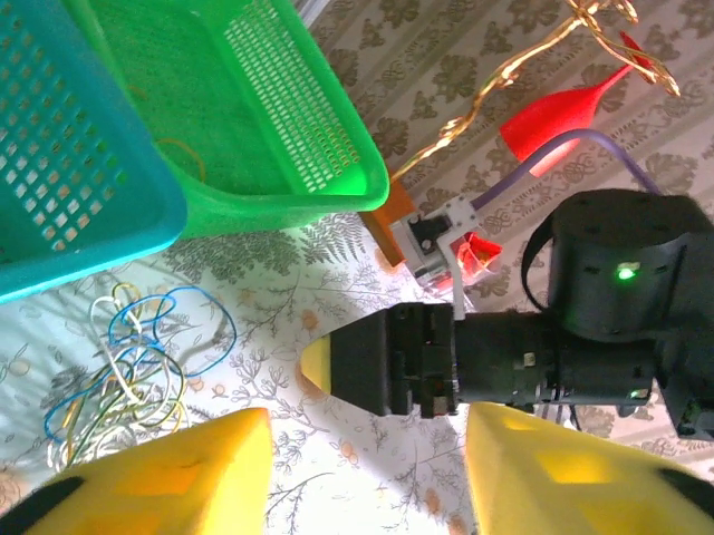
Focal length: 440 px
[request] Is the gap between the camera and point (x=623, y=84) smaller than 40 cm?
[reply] Nope
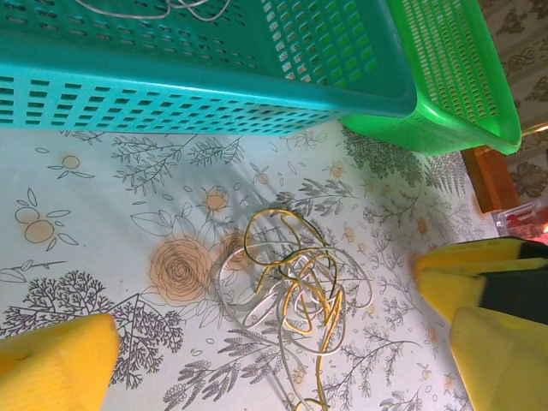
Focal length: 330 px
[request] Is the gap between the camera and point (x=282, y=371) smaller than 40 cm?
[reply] Yep
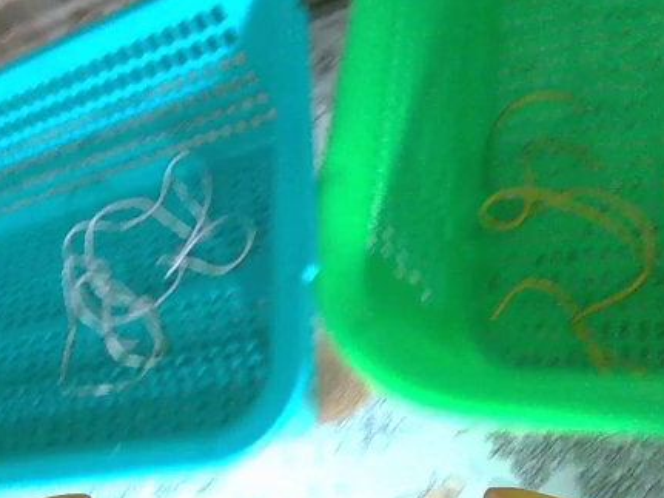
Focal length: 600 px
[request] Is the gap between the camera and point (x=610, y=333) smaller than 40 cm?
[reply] Yep
